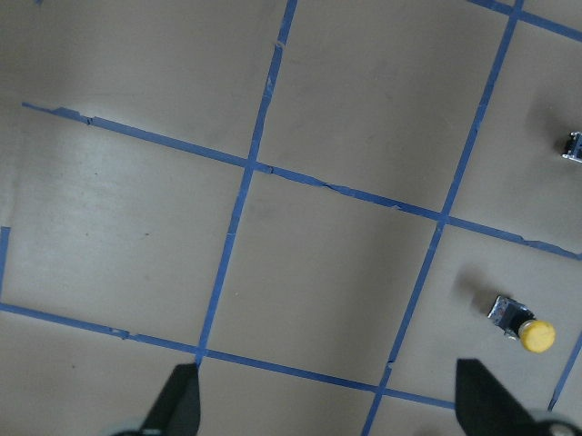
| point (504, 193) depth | 0.50 metres |
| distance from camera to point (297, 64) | 0.46 metres |
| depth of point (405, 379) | 0.55 metres |
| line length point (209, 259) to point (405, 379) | 0.30 metres |
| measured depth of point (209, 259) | 0.50 metres |
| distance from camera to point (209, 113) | 0.46 metres |
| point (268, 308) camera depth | 0.52 metres |
